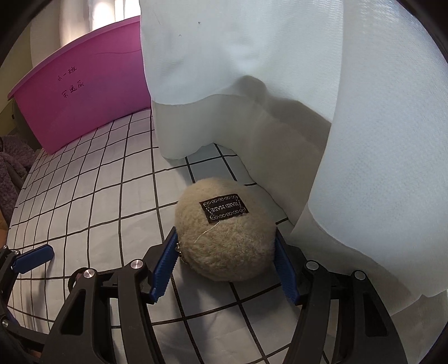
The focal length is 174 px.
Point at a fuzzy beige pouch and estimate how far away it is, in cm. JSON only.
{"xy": [225, 232], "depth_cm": 9.5}
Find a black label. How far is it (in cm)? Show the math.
Pixel: (224, 208)
Edge pixels: (204, 213), (242, 201)
Size in pixels = √((242 − 204)² + (213 − 201)²) = 40 px
Actual size ≈ 2.5 cm
Depth = focal length × actual size ÷ size in pixels = 174 × 2.5 ÷ 40 = 10.9 cm
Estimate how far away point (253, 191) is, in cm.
16.5
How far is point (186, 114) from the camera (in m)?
0.15
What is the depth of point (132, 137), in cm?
22.1
